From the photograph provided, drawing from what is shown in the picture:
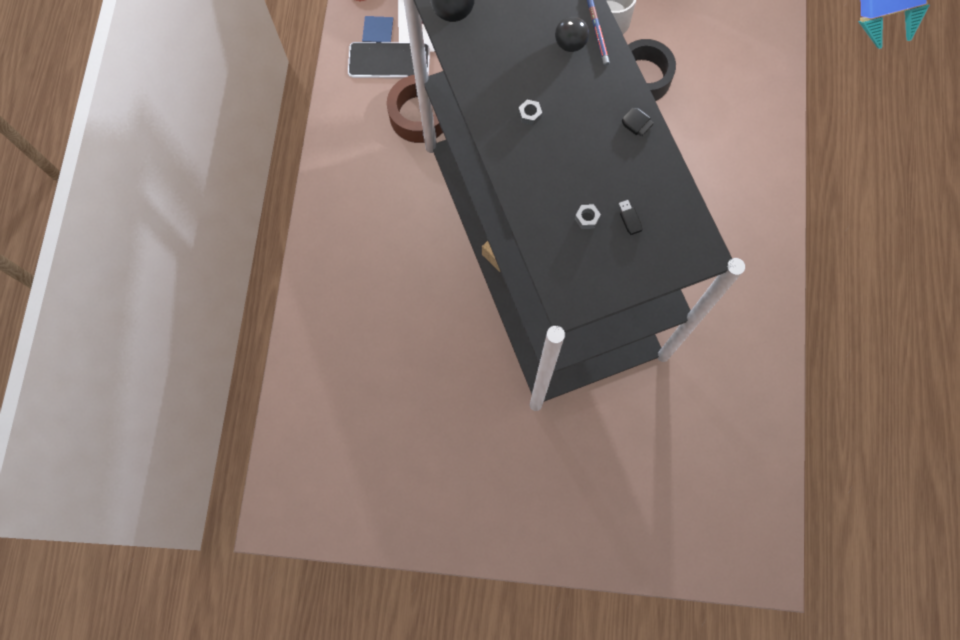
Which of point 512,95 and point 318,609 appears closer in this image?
point 512,95

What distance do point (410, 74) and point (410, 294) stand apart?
423mm

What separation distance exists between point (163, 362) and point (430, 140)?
0.669 meters

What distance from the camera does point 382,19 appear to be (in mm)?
1684

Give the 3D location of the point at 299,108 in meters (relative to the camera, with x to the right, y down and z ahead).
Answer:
(-0.472, -0.553, 2.328)

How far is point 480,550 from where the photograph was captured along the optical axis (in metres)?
1.424

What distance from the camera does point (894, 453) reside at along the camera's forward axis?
6.796 ft

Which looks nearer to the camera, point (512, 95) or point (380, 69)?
point (512, 95)

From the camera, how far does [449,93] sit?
137.9 cm

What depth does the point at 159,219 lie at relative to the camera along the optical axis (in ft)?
5.327

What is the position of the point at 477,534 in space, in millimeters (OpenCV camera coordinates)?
(-4, 345, 1430)

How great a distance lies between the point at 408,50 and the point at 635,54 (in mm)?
420

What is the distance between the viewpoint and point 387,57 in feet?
5.435

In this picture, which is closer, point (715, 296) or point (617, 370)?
point (715, 296)

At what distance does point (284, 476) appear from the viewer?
1459 millimetres

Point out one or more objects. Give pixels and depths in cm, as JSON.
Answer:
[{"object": "phone", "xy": [382, 60], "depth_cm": 165.5}, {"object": "nut", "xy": [587, 210], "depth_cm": 107.4}]

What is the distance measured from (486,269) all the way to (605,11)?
20.35 inches

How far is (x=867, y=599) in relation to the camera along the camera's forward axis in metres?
1.985
